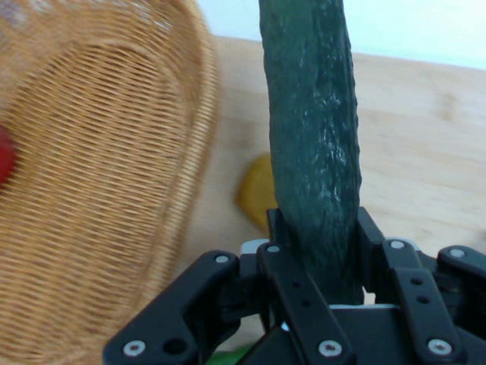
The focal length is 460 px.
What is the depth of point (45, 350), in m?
0.34
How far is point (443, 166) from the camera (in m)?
0.32
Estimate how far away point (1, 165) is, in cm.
35.9
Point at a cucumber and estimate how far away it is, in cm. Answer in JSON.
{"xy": [316, 144], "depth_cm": 16.6}
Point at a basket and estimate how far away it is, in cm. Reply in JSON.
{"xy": [99, 174], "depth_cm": 36.9}
